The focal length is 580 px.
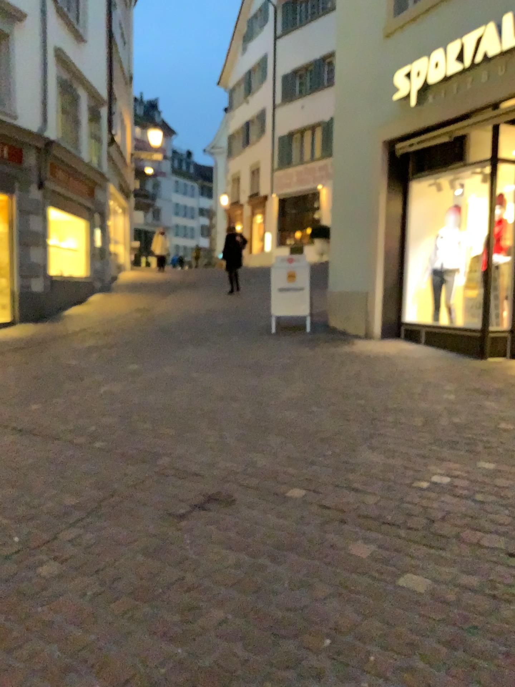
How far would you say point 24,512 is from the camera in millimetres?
2904

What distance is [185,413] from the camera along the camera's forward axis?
4.37 meters

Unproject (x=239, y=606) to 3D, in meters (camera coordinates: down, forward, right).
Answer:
(0.94, 2.00, -0.06)

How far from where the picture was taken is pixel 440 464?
3.13 m

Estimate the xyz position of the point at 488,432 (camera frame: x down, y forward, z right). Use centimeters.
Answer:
(60, 361, 145)

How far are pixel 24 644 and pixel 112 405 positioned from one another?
2842mm

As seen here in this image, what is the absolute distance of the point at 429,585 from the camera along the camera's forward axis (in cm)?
205

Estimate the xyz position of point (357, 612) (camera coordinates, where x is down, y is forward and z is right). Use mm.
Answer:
(918, 1927, 334)

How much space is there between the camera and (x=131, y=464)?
3424mm

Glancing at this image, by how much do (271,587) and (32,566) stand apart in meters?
1.02

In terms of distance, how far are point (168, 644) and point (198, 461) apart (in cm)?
157

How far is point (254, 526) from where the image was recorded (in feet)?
8.41

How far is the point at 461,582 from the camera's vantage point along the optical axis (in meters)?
2.05

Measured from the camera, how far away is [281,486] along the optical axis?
2.97 metres

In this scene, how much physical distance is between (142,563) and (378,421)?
2.08 metres

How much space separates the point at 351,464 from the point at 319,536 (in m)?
0.82

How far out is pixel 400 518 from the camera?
8.37 ft
